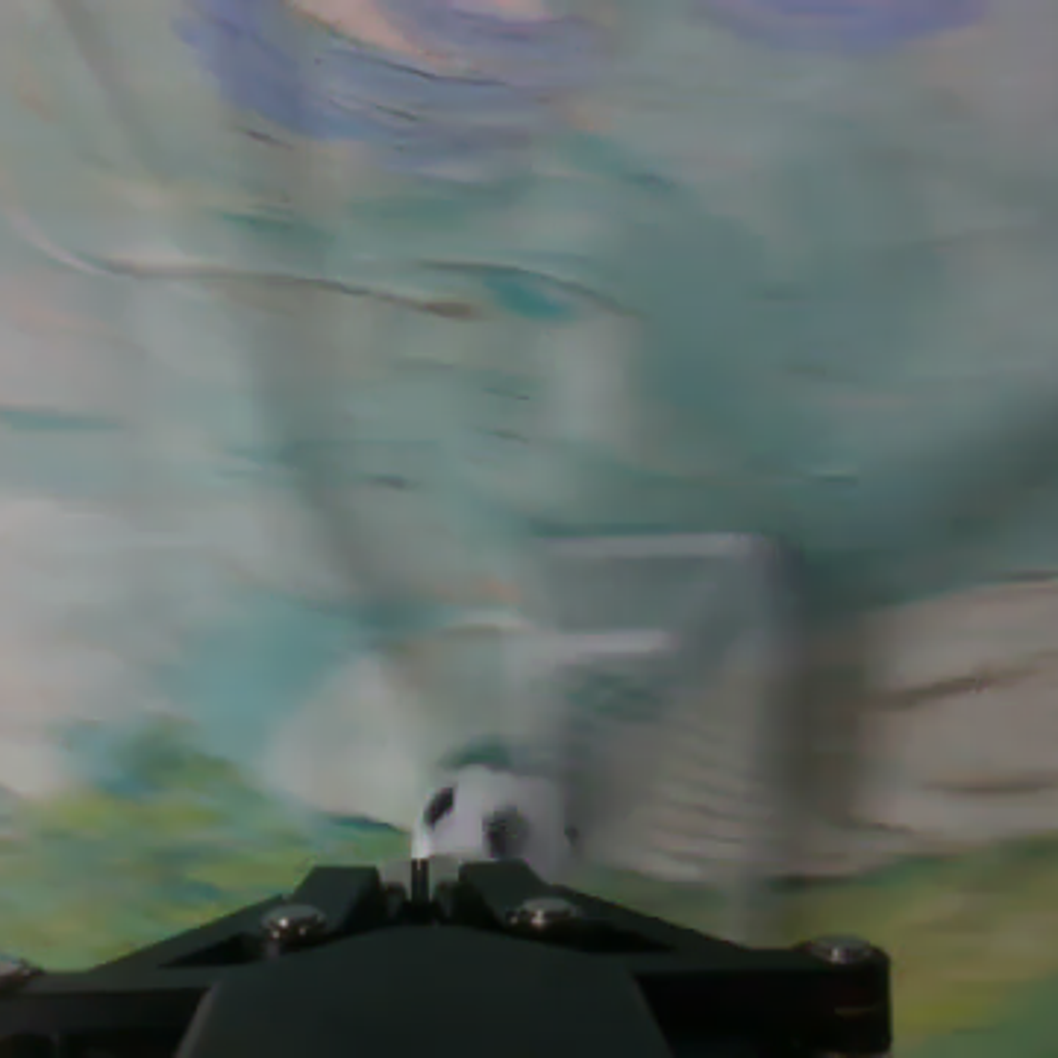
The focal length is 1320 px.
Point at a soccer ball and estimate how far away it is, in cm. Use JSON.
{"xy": [489, 809], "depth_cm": 28.1}
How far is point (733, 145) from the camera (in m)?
0.260
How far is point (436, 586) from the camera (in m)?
0.279
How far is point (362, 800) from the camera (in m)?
0.290
